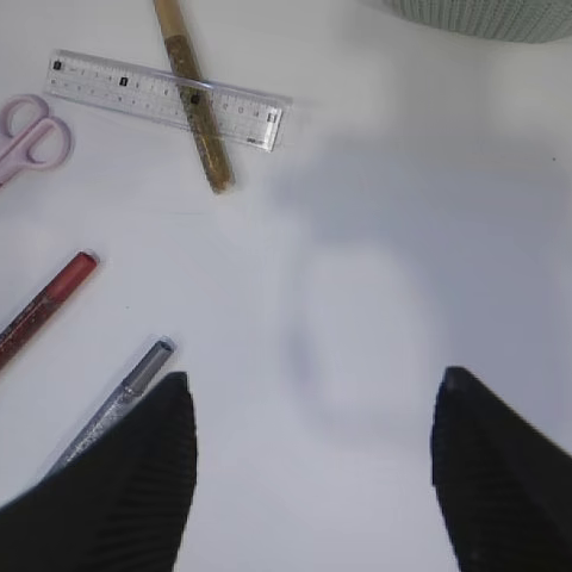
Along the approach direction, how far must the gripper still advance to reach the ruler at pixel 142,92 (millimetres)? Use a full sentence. Depth-wise, along the approach, the ruler at pixel 142,92 lies in front of the fingers by 275 mm.
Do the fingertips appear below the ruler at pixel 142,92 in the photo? Yes.
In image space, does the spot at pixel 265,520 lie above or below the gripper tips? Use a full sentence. In the photo, the spot at pixel 265,520 is below the gripper tips.
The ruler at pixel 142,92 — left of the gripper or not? yes
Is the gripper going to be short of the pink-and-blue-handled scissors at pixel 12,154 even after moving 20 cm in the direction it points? yes
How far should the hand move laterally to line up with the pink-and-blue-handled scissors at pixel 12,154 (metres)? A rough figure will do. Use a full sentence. The lateral shift required before the jaws line up with the pink-and-blue-handled scissors at pixel 12,154 is 0.18 m left.
